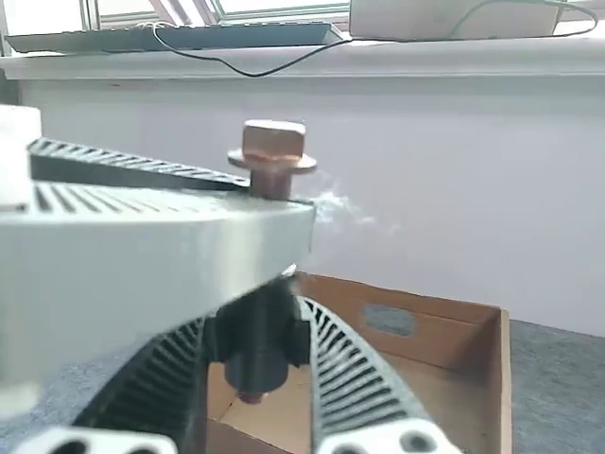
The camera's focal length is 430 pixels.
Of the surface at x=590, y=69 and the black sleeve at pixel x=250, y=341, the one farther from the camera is the surface at x=590, y=69.
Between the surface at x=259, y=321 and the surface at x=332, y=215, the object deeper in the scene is the surface at x=332, y=215.
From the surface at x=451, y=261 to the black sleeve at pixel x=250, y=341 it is 39 centimeters.
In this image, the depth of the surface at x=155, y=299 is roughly 6 centimeters.
